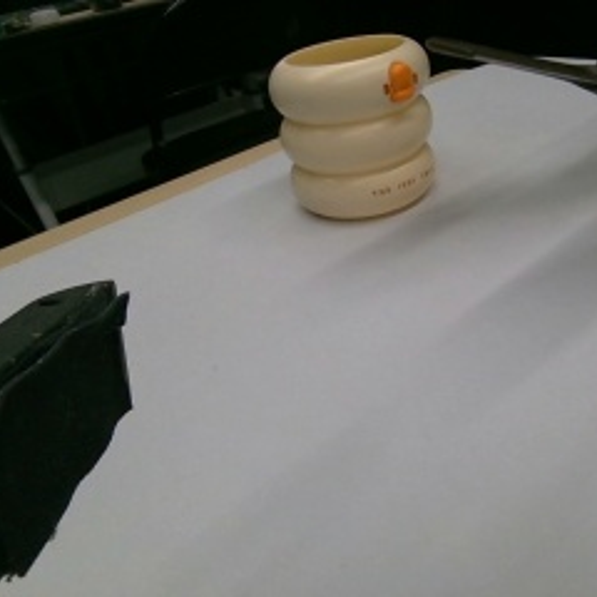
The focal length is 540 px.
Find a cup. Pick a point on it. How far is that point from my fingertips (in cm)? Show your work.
Where the fingertips would meet: pixel (399, 308), depth ≈ 11.2 cm
Cup: pixel (349, 80), depth ≈ 30.9 cm
Ahead = object depth − fingertip depth = 30.9 − 11.2 = 19.7 cm
Right of the fingertips ≈ -1.1 cm
Down from the fingertips ≈ -12.7 cm
Total distance = √(ahead² + right² + down²) = √(19.7² + (-1.1)² + (-12.7)²) = 23.5 cm
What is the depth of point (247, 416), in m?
0.231
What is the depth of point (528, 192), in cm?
36.4
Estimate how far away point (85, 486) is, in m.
0.212
